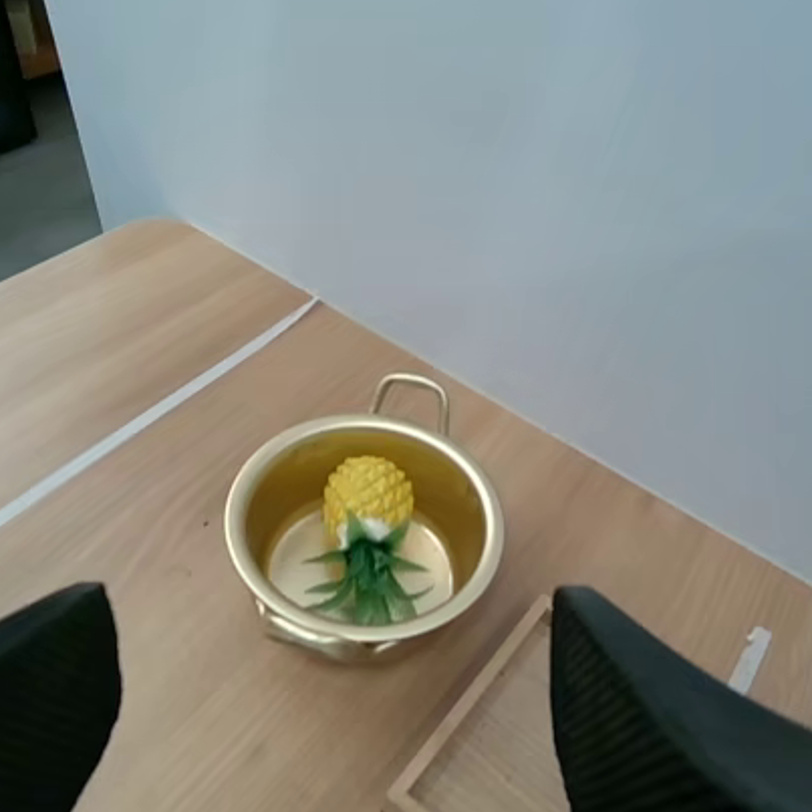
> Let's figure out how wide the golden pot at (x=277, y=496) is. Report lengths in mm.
Somewhere near 162 millimetres.
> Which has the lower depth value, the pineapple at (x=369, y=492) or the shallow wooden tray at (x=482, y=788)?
The shallow wooden tray, by the look of it.
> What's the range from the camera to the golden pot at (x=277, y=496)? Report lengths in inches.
20.2 inches, roughly.
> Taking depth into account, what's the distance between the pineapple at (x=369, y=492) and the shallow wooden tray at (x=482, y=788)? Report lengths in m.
Straight line: 0.182 metres.
